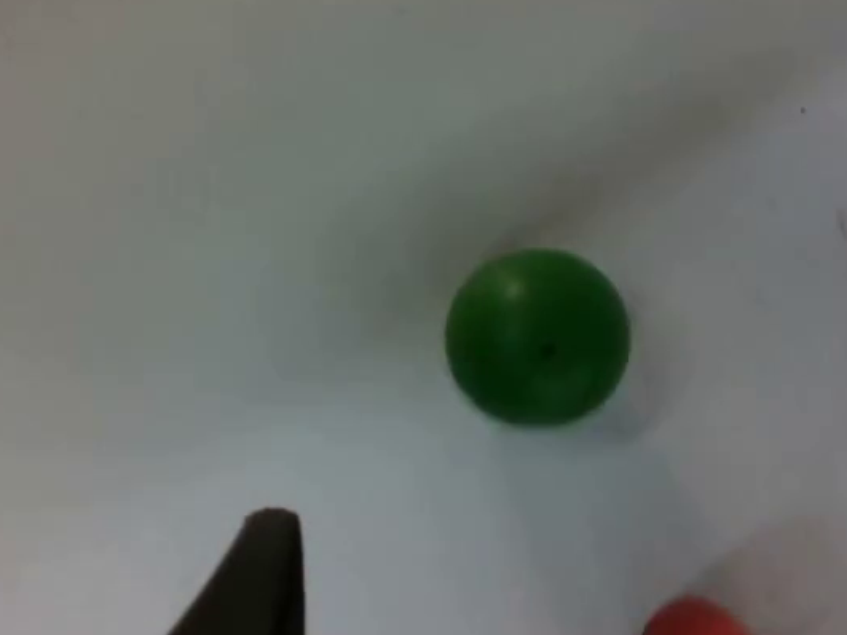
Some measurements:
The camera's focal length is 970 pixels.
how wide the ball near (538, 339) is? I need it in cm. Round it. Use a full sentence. The span of the ball near (538, 339) from edge to edge is 4 centimetres.
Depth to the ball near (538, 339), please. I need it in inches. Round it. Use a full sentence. In camera coordinates, the ball near (538, 339) has a depth of 9 inches.
